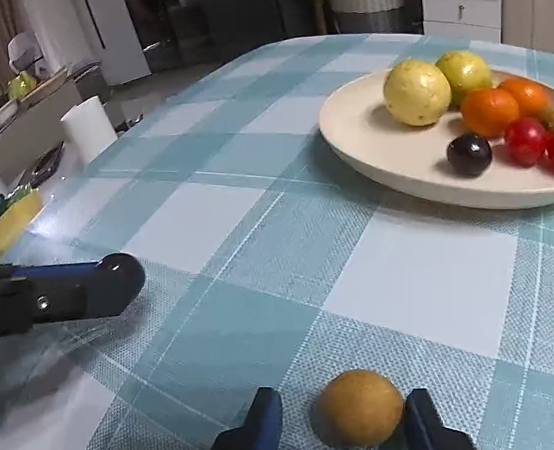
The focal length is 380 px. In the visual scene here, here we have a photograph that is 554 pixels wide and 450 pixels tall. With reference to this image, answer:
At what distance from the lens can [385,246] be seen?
0.574 ft

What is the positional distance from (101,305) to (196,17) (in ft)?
8.09

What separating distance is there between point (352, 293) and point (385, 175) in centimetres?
6.2

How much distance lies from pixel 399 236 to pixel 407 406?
0.315 feet

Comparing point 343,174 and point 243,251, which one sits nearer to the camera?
point 243,251

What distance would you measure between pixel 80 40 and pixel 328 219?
3439 millimetres

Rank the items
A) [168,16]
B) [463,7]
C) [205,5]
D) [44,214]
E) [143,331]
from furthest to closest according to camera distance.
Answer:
[168,16]
[205,5]
[463,7]
[44,214]
[143,331]

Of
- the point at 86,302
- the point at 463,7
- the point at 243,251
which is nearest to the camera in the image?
the point at 86,302

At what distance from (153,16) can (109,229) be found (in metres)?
2.61

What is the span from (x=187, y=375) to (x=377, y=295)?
90 mm

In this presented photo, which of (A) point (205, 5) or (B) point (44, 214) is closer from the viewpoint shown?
(B) point (44, 214)

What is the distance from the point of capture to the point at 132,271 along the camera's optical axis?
156mm

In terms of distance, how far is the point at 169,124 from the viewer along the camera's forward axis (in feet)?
1.31

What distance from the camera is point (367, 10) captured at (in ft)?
4.80

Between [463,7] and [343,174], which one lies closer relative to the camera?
[343,174]

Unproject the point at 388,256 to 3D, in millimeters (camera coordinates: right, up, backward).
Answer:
(52, -14, -170)

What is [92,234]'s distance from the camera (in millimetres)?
270

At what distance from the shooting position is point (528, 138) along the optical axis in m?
0.18

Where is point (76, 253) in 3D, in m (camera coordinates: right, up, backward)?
(-0.154, -0.013, -0.258)

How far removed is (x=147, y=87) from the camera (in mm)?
2551

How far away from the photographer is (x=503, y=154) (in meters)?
0.20

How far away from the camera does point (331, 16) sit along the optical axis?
1708 millimetres

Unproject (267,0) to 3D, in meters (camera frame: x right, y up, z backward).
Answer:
(-0.098, 1.157, -1.671)
